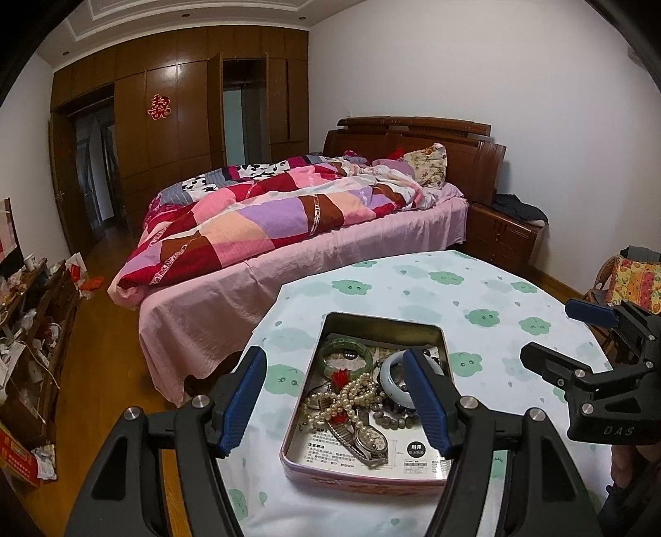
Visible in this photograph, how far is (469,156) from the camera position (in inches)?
57.89

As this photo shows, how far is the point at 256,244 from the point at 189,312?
328 millimetres

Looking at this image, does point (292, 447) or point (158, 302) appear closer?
point (292, 447)

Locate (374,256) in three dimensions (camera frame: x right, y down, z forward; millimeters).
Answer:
(185, -125, 1119)

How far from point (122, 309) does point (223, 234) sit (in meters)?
1.251

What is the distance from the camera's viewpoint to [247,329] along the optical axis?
852mm

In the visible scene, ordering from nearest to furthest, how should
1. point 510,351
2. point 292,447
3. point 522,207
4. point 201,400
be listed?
1. point 201,400
2. point 292,447
3. point 510,351
4. point 522,207

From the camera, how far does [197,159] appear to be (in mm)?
2492

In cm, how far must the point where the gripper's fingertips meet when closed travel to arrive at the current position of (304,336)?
21.3

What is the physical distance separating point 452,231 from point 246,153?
10.938 feet

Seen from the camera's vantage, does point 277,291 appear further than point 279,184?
No

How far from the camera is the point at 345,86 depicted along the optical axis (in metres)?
2.336

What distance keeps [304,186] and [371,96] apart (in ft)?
6.110

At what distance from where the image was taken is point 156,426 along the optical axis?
0.062m

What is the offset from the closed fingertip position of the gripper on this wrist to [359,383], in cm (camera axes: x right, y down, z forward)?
(2.6, 6.4, 11.0)

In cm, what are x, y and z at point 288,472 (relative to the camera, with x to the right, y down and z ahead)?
(-3.6, 14.8, 15.9)

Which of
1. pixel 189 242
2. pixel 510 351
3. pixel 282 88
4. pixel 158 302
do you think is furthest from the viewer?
pixel 282 88

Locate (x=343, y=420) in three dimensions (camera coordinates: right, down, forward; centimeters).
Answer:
(1.0, 13.1, 22.2)

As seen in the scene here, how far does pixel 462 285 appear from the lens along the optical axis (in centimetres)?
43.8

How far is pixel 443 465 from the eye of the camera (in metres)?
0.178

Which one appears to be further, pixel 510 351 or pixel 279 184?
pixel 279 184

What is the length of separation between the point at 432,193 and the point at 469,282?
1283 millimetres

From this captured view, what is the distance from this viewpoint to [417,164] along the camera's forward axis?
1662 millimetres

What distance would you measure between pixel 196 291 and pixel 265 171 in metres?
1.521

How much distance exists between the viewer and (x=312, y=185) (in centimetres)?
123.8

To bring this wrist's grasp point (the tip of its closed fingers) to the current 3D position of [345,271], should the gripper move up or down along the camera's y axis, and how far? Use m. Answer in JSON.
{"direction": "up", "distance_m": 0.060}

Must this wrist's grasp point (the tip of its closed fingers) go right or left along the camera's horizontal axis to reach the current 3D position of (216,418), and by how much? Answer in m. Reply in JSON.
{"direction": "left", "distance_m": 0.038}
